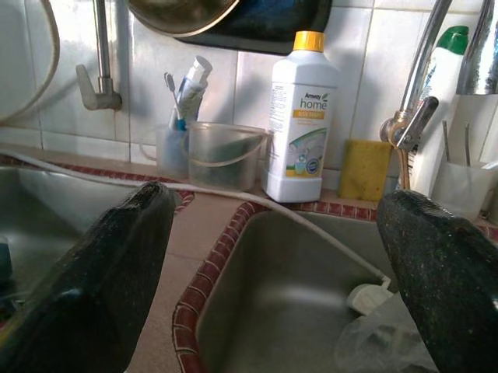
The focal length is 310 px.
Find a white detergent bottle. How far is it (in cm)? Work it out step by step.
Pixel: (305, 78)
Opposite edges: (293, 201), (309, 31)
Size in pixels = √((309 - 293)² + (201 - 31)²) = 171 px
Physical size ≈ 22.7 cm
Distance = focal length · physical size / size in pixels = 310 · 22.7 / 171 = 41.2 cm
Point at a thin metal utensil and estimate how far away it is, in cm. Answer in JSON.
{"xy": [445, 123], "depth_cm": 40.3}
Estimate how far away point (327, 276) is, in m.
0.463
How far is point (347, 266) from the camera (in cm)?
45.2
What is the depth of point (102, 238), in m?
0.065
